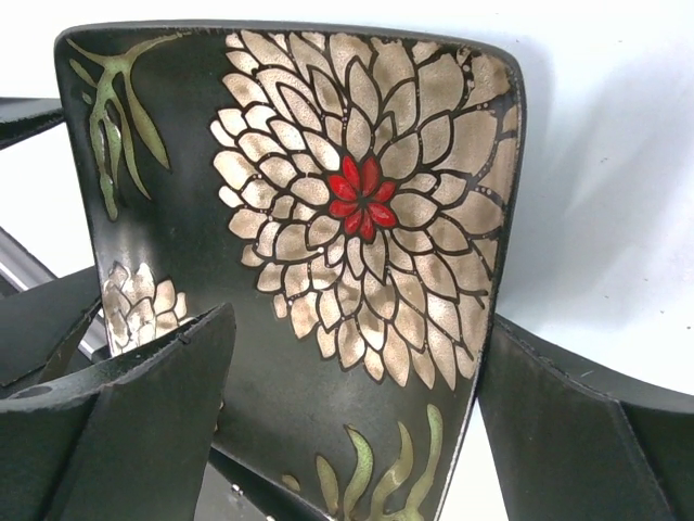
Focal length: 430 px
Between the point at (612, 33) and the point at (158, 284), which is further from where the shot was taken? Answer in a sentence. Out of the point at (158, 284) and the point at (612, 33), the one further from the camera is the point at (158, 284).
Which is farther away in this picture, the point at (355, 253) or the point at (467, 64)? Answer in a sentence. Looking at the point at (355, 253) and the point at (467, 64), the one further back is the point at (355, 253).
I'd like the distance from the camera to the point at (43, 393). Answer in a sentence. The depth of the point at (43, 393) is 73 millimeters.
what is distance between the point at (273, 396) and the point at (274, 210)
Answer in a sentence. Taking depth into account, the point at (273, 396) and the point at (274, 210) are 80 millimeters apart.
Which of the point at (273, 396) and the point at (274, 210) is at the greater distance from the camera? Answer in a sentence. Comparing the point at (274, 210) and the point at (273, 396), the more distant object is the point at (273, 396).
